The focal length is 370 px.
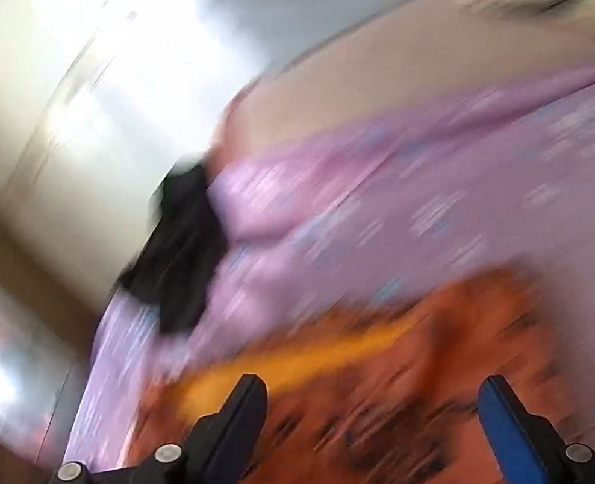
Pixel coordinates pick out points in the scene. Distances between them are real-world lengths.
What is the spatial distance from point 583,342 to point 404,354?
133 mm

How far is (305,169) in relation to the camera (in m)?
0.542

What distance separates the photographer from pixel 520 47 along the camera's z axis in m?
0.376

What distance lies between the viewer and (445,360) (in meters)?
0.228

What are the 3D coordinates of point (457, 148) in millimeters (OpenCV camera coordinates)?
(200, -124, 430)

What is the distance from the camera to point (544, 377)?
0.612ft

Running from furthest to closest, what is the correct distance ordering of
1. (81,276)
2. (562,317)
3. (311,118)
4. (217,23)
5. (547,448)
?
(81,276) → (217,23) → (311,118) → (562,317) → (547,448)

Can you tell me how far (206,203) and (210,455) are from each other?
60.0 centimetres

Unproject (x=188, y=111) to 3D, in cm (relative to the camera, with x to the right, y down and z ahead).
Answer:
(-27.3, -31.4, 83.3)

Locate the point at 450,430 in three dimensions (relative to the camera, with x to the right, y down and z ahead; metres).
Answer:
(0.092, 0.118, 0.195)

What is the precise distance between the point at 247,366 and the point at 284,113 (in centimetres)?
36.9

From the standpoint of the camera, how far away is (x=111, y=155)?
3.070ft

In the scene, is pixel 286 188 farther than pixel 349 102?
Yes

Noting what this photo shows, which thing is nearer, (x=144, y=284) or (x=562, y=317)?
(x=562, y=317)

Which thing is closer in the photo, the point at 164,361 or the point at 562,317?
the point at 562,317

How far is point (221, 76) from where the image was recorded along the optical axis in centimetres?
76.8

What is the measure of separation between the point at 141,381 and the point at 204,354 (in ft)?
0.525

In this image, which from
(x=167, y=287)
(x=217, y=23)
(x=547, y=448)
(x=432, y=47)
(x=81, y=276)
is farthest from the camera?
(x=81, y=276)

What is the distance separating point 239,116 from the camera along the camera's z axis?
607mm

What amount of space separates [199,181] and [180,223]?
10.1 cm

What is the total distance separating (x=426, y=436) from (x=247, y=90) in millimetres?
654

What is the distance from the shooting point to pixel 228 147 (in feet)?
2.018

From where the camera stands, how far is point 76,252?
3.883ft
